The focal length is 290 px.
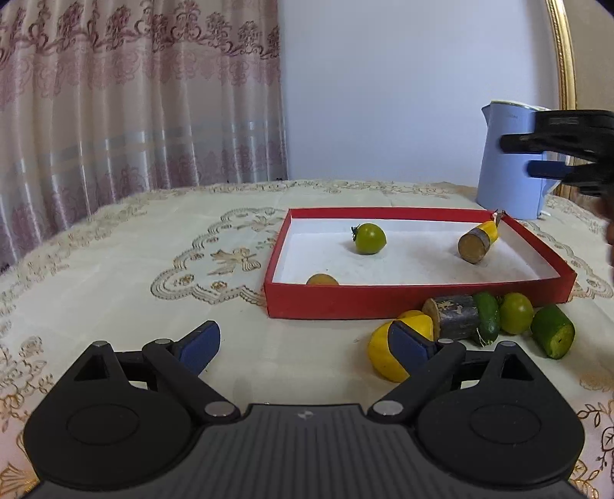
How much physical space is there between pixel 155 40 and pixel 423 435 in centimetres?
120.5

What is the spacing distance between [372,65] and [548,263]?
1175 millimetres

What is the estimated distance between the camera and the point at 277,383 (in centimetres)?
16.9

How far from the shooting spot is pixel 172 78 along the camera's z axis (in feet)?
2.704

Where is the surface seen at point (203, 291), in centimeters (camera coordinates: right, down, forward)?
(-10.0, 3.6, 26.8)

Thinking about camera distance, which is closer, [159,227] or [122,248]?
[122,248]

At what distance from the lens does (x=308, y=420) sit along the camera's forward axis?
5.7 cm

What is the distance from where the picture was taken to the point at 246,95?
1.148 metres

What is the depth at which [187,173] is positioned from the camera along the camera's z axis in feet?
3.263

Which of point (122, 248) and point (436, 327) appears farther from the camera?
point (122, 248)

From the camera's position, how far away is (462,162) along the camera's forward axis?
3.594 ft

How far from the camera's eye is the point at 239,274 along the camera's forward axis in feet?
0.971

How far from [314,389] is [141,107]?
982 millimetres

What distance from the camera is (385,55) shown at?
100.7cm

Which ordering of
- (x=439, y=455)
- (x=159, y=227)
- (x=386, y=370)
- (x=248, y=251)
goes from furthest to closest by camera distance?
(x=159, y=227)
(x=248, y=251)
(x=386, y=370)
(x=439, y=455)

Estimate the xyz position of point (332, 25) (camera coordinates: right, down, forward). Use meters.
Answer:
(0.131, -1.070, 1.017)

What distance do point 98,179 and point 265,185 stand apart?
0.579 metres

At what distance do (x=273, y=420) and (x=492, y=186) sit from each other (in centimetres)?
58.8

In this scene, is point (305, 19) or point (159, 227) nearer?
point (159, 227)

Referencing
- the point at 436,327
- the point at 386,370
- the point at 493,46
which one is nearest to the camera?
the point at 386,370

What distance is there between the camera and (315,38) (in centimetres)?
108.1

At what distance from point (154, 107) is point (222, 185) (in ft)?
1.594

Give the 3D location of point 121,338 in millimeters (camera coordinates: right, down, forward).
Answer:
(-156, 71, 201)
